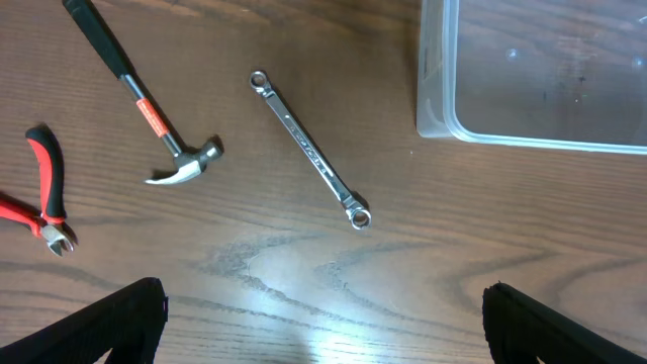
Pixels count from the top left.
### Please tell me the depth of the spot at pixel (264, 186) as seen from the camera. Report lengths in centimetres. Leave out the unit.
29.2

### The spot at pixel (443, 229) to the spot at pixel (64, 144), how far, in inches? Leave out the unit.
13.6

